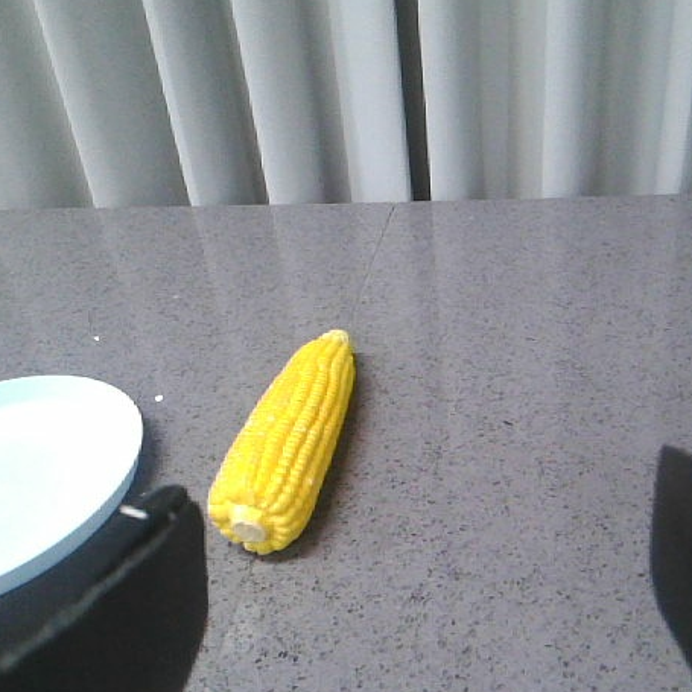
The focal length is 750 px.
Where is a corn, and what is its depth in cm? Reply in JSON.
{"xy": [265, 487], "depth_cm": 35.9}
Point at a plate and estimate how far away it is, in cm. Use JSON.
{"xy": [35, 452], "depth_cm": 45.4}
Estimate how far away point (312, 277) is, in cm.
63.9
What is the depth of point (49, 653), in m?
0.07
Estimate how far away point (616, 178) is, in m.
0.76
